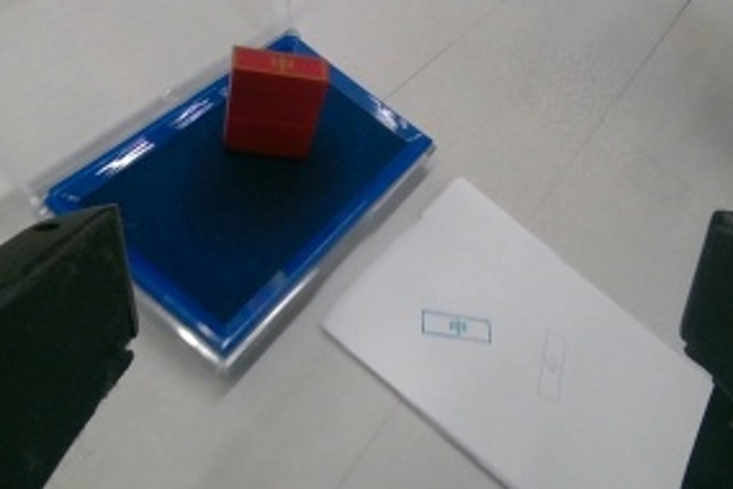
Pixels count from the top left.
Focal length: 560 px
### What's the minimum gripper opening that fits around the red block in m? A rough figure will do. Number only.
0.03

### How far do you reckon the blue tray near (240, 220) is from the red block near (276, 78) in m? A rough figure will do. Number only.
0.05

